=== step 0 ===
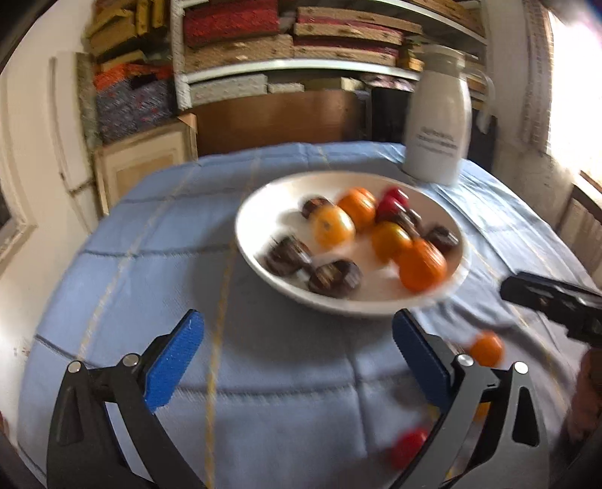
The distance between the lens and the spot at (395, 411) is 12.1 centimetres.
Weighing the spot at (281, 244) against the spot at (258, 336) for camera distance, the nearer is the spot at (258, 336).
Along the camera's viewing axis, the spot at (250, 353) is 16.5 centimetres out.
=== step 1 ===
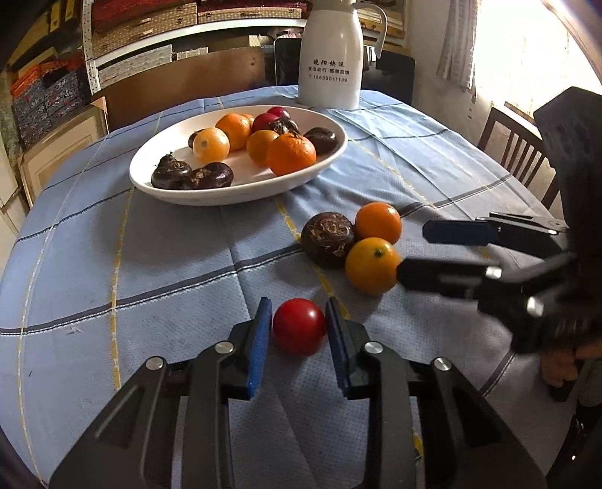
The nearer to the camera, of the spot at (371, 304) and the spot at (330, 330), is the spot at (330, 330).
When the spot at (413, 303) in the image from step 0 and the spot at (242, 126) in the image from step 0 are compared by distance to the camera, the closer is the spot at (413, 303) in the image from step 0.
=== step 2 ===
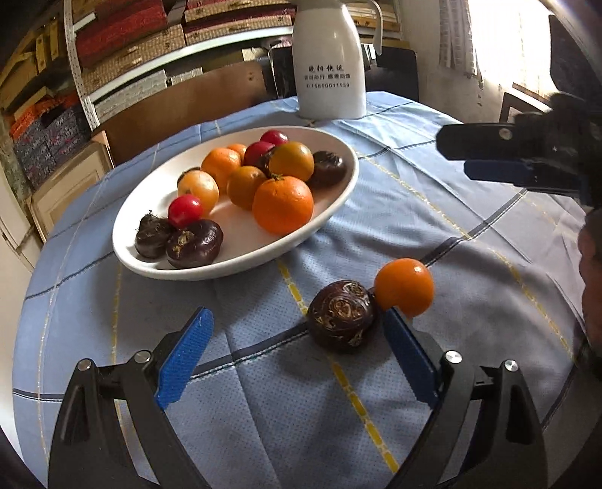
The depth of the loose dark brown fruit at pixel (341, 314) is 11.5 centimetres.
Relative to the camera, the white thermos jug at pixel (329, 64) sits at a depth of 30.4 centimetres.
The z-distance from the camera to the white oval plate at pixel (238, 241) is 18.0 centimetres.
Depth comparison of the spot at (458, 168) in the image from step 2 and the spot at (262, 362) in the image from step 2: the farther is the spot at (458, 168) in the image from step 2.
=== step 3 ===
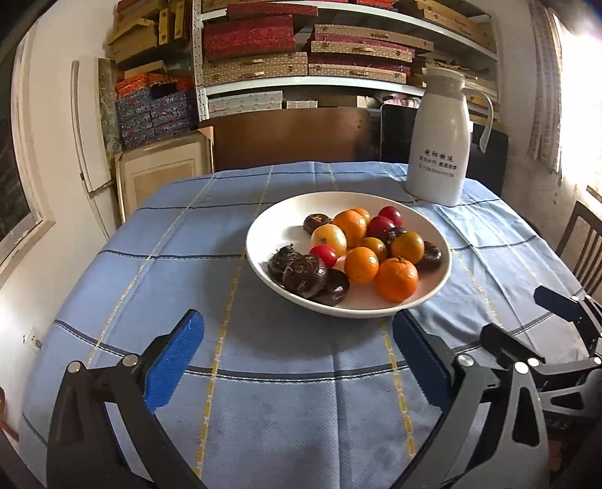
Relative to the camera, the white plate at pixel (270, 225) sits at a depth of 32.1 centimetres.
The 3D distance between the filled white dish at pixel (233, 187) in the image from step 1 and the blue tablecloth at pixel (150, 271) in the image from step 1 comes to 9.3 centimetres.
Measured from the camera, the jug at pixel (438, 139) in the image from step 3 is 35.8 centimetres away.
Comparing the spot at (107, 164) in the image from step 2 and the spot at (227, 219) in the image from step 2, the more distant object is the spot at (107, 164) in the image from step 2.
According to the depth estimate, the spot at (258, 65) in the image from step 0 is 83.6 centimetres from the camera.
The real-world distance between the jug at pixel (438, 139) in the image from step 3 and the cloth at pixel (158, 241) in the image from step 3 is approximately 55.2 centimetres.
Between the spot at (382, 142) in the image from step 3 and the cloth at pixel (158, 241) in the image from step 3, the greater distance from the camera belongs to the spot at (382, 142) in the image from step 3.
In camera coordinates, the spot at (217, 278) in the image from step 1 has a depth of 15.3 centimetres.
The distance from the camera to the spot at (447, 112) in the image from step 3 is 32.9 centimetres.
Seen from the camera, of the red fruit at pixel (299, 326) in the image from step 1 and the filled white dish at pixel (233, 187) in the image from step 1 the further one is the filled white dish.
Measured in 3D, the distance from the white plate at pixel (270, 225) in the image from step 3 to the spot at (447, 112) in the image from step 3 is 40.9 centimetres.
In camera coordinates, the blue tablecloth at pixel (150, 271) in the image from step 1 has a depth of 15.4 centimetres.
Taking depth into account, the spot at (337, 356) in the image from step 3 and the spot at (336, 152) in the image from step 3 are 112.2 centimetres apart.
